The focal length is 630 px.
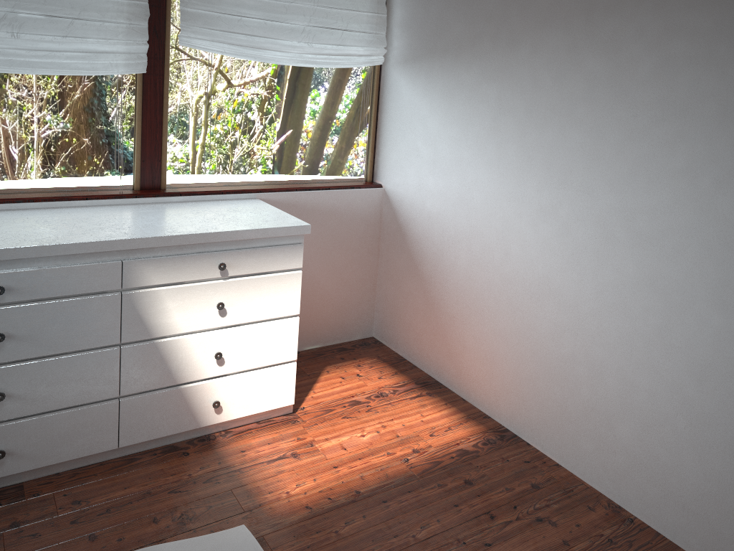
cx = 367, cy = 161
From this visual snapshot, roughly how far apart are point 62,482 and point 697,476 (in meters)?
2.23

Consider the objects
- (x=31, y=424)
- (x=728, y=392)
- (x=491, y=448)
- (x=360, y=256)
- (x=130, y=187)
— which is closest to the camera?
(x=728, y=392)

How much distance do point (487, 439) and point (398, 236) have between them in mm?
1171

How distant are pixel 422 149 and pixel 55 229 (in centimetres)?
179

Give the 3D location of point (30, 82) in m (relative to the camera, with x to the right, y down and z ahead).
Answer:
(-1.44, -0.34, 2.68)

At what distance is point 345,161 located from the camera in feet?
11.8

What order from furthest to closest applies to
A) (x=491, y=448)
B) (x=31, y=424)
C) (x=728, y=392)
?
(x=491, y=448) > (x=31, y=424) > (x=728, y=392)

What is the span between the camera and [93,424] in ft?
7.64

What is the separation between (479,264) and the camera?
2.98 meters

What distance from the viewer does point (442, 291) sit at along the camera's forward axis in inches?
126

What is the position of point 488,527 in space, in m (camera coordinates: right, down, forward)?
(0.43, 1.28, 2.19)

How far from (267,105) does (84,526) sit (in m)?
1.98

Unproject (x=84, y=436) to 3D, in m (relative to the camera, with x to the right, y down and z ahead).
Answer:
(-1.05, 1.02, 2.31)

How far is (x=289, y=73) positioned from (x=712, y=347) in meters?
2.28

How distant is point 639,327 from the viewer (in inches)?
89.9

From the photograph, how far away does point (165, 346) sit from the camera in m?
2.44

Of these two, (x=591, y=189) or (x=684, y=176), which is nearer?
(x=684, y=176)

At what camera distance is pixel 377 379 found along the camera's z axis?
321 centimetres

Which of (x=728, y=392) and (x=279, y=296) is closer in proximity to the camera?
(x=728, y=392)

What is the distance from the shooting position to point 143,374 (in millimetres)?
2403

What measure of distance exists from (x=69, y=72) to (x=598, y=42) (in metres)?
2.19

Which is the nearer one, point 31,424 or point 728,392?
point 728,392

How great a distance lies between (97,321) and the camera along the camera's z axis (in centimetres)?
228
